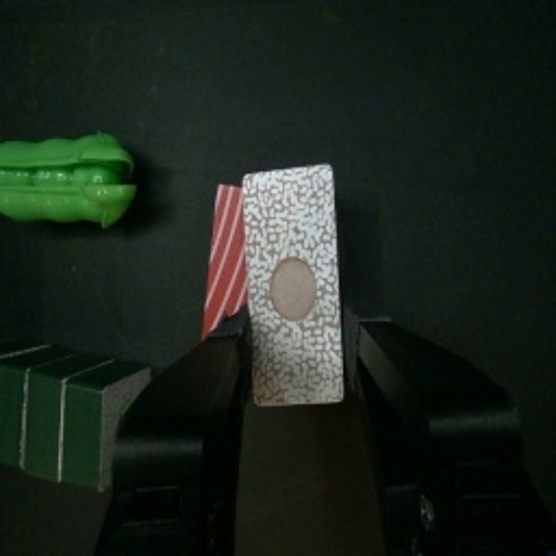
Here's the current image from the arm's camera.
the rice aperture needed (mm): 34
the green pea pod depth (mm): 173
the green pea pod at (66, 179) → the rice at (294, 283) length (mm): 129
the rice camera distance (mm): 129
